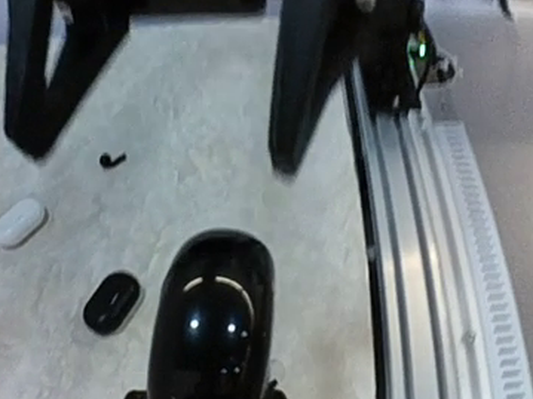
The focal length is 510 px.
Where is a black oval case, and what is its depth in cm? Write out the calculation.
Position in the image: (109, 307)
Endpoints: (96, 291), (128, 315)
Span in the image = sqrt((128 - 96)^2 + (315 - 291)^2) = 40 px
Actual span: about 3.8 cm
Depth = focal length * actual span / span in the image = 510 * 3.8 / 40 = 48.5 cm
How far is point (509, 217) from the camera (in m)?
0.463
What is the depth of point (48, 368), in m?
0.429
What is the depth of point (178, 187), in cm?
56.9
